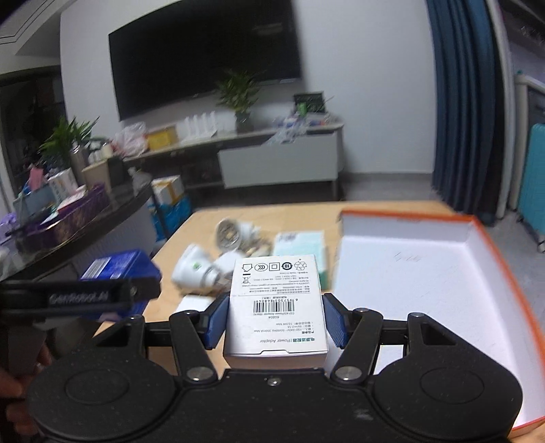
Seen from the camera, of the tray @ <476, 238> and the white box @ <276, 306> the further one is the tray.
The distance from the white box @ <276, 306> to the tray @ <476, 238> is 0.34 meters.
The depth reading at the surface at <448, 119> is 1.09 meters.
